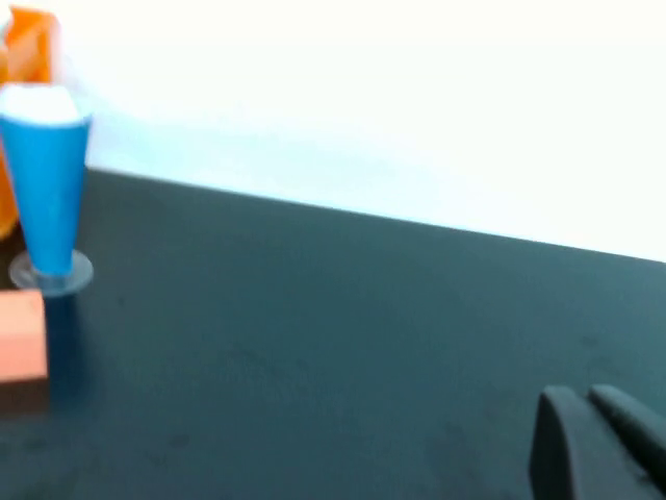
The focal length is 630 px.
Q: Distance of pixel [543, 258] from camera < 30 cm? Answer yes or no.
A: No.
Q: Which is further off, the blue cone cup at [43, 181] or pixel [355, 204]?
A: Pixel [355, 204].
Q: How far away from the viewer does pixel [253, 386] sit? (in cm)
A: 40.9 cm.
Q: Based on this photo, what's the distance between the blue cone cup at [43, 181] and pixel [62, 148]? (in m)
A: 0.028 m.
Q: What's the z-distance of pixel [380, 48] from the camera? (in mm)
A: 527 mm.
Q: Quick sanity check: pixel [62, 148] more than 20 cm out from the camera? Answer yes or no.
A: Yes.
